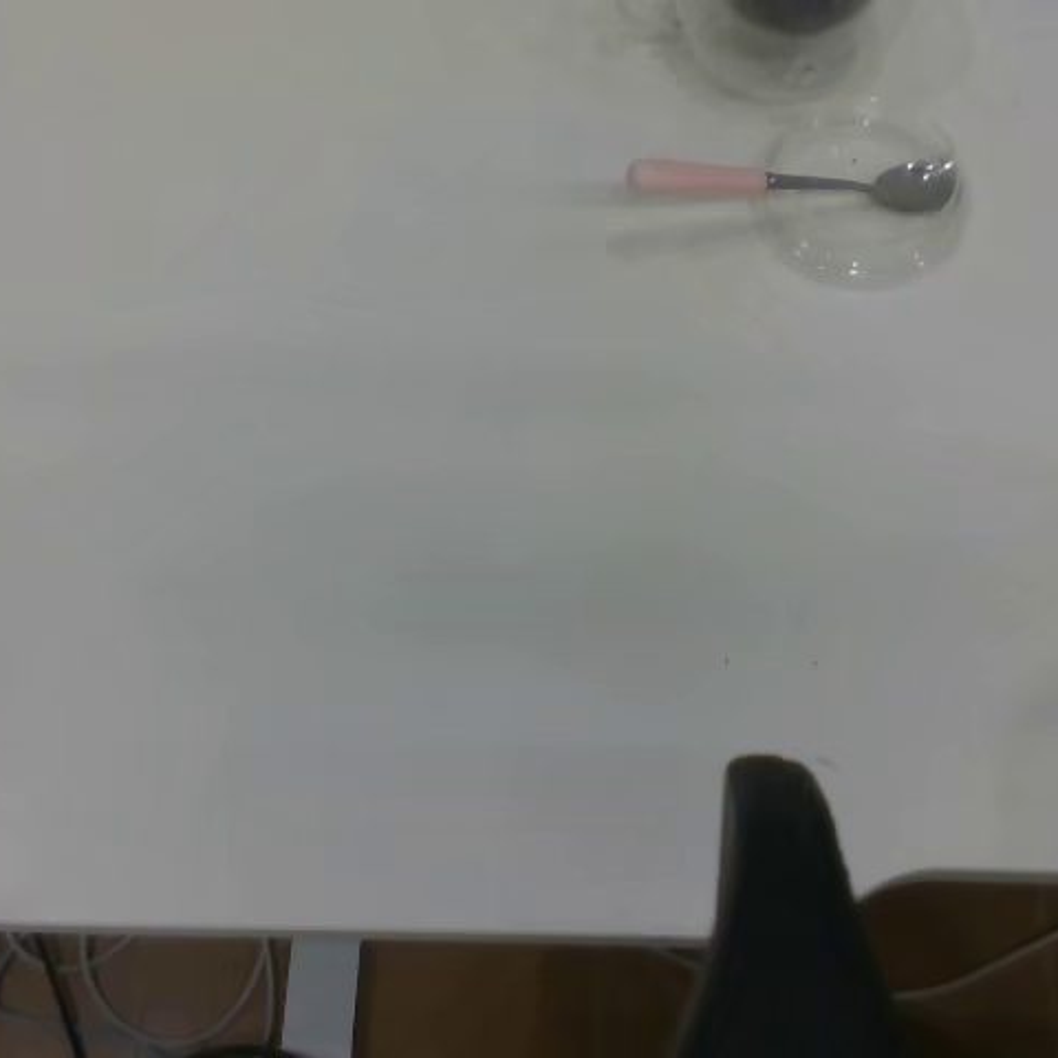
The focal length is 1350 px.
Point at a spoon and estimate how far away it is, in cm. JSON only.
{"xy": [915, 186], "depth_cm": 58.1}
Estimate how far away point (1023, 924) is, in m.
1.283
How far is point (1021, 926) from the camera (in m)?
1.282
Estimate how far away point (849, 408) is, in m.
0.535
